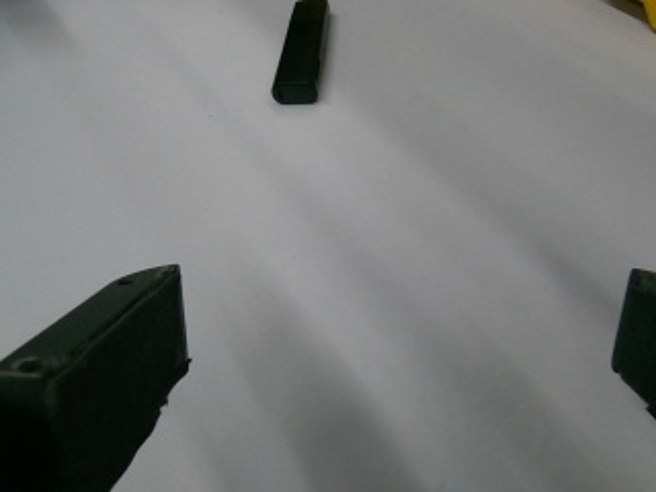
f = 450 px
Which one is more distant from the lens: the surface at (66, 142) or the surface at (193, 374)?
surface at (66, 142)
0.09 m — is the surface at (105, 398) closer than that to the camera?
yes
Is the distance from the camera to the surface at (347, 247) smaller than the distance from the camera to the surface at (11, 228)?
yes
